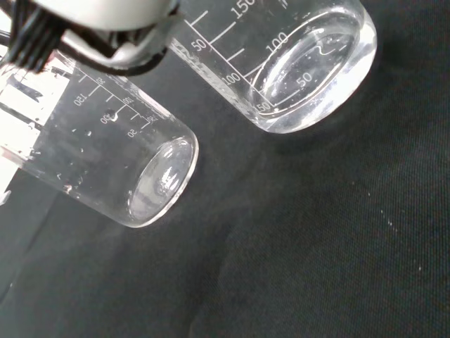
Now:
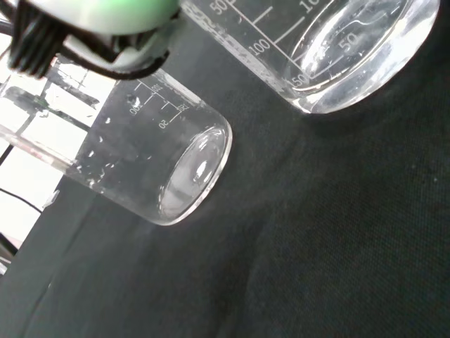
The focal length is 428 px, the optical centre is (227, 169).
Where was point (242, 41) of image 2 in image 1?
[217, 72]
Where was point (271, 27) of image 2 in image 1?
[241, 64]
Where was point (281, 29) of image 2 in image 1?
[250, 66]
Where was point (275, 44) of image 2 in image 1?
[245, 77]
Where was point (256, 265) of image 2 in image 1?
[226, 262]
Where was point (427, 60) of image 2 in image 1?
[364, 96]
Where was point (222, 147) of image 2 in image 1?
[190, 157]
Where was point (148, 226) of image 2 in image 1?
[117, 228]
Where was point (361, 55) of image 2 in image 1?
[313, 87]
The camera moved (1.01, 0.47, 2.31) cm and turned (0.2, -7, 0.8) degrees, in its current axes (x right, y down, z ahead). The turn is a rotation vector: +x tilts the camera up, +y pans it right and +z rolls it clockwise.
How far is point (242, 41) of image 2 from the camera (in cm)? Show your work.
Same point in image 1: (217, 72)
Lens distortion: small
With the camera's turn undone = (217, 72) rotated by (-0.2, 7, -0.8) degrees = (268, 73)
Parallax in y = 73 − 41 = 32 px
Pixels from centre = 73 − 169 = -96 px
Depth = (focal length × move down − pixels from centre × move ahead) ÷ parallax = (428 × 0.47 − (-96) × 2.31) ÷ 32 = (201.16 − (-221.76)) ÷ 32 = 422.92 ÷ 32 = 13.2 cm
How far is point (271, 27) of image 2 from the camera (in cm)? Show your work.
Same point in image 1: (241, 64)
Lens distortion: small
With the camera's turn undone = (241, 64) rotated by (-0.2, 7, -0.8) degrees = (292, 64)
Parallax in y = 64 − 27 = 37 px
Pixels from centre = 64 − 169 = -105 px
Depth = (focal length × move down − pixels from centre × move ahead) ÷ parallax = (428 × 0.47 − (-105) × 2.31) ÷ 37 = (201.16 − (-242.55)) ÷ 37 = 443.71 ÷ 37 = 12.0 cm
